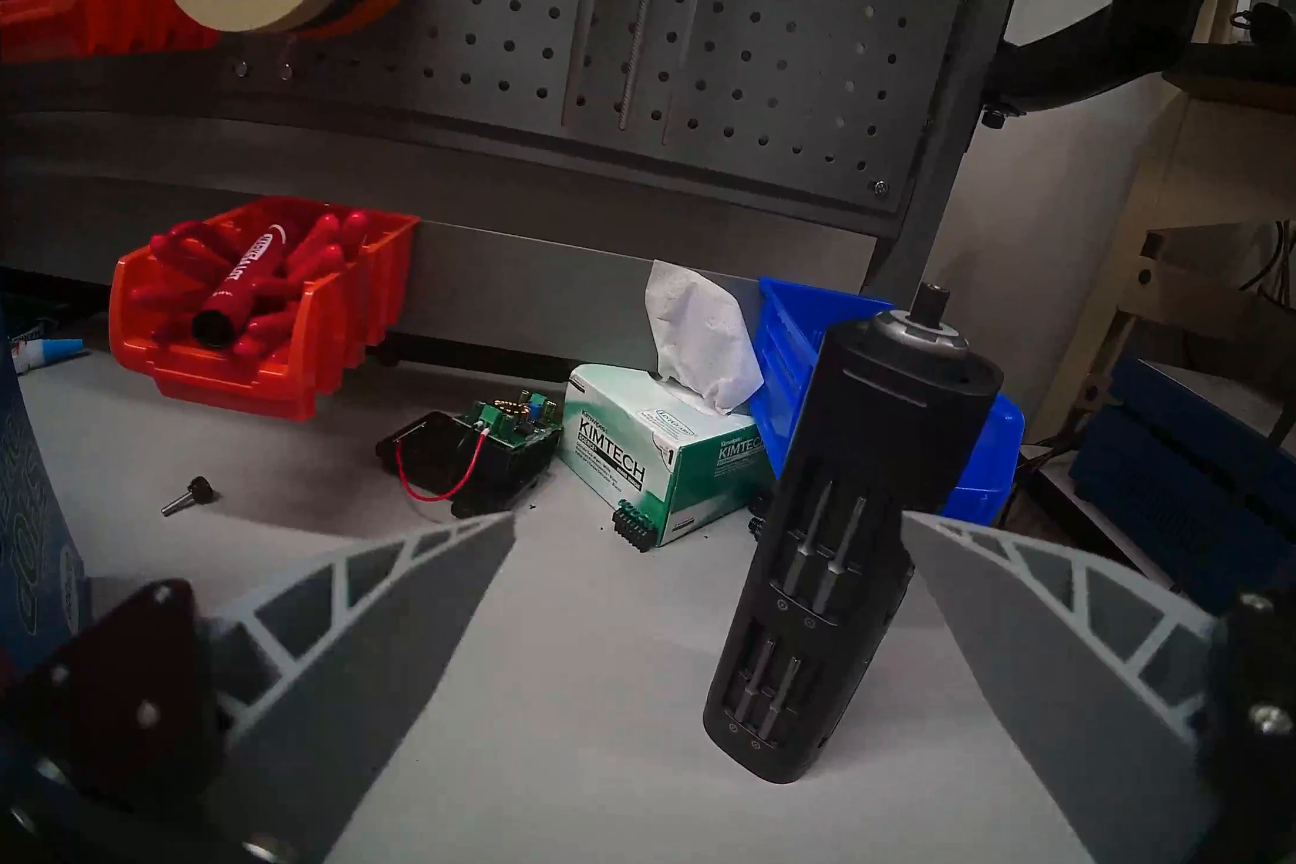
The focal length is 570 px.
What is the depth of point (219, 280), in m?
0.258
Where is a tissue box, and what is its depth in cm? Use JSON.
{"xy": [666, 449], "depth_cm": 34.0}
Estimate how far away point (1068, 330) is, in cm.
62.7
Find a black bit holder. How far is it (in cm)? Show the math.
Location: (847, 554)
Opposite edges: (769, 514), (908, 581)
Span in pixels = √((908 - 769)² + (581 - 514)²) = 154 px
True span ≈ 5.4 cm
Distance from the camera = focal length · true span / span in pixels = 570 · 5.4 / 154 = 20.0 cm
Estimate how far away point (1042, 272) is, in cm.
59.4
